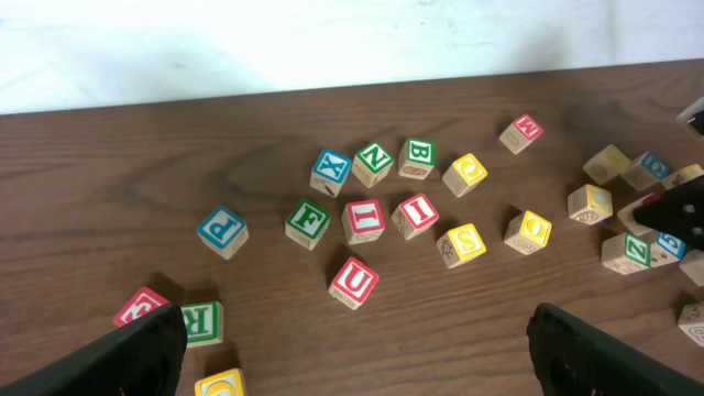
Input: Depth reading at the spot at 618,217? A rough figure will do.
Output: 40 centimeters.
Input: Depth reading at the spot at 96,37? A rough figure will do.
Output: 30 centimeters.
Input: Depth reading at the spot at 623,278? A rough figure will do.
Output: 38 centimeters.
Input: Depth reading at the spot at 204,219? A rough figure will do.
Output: 33 centimeters.
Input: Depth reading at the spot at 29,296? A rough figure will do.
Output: 28 centimeters.
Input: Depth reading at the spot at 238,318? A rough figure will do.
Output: 30 centimeters.
